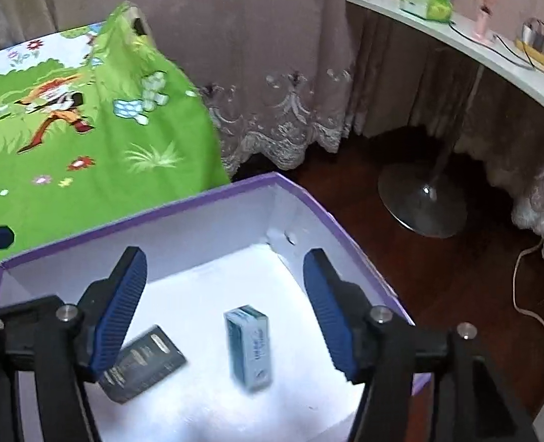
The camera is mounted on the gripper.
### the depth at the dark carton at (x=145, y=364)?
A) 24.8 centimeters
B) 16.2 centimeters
A)

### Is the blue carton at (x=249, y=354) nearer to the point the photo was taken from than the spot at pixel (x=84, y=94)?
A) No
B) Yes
B)

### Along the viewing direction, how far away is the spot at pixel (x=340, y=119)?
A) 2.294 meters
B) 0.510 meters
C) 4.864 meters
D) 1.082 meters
D)

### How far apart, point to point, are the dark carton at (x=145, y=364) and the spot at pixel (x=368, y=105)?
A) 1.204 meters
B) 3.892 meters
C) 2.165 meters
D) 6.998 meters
A)

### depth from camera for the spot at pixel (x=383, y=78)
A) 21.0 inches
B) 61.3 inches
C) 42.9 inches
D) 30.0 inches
C)

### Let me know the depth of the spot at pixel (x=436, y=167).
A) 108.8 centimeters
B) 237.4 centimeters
A)

